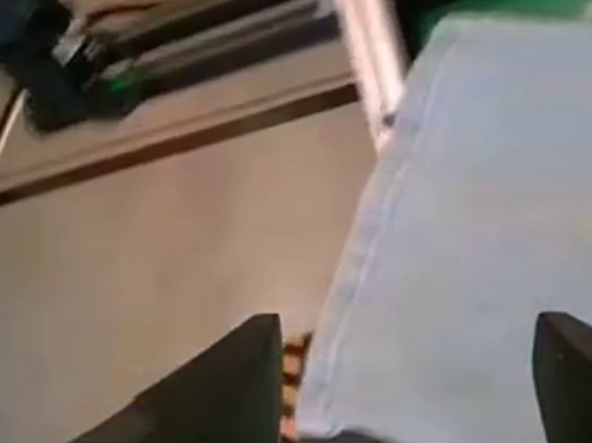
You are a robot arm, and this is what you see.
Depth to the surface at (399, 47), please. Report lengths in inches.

It's 13.5 inches away.

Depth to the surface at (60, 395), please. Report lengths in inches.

It's 62.8 inches away.

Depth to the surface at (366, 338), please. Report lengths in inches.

It's 10.7 inches away.

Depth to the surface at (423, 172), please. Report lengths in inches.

It's 12.4 inches away.

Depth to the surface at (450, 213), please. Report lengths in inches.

It's 11.7 inches away.

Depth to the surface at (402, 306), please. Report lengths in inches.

It's 10.8 inches away.

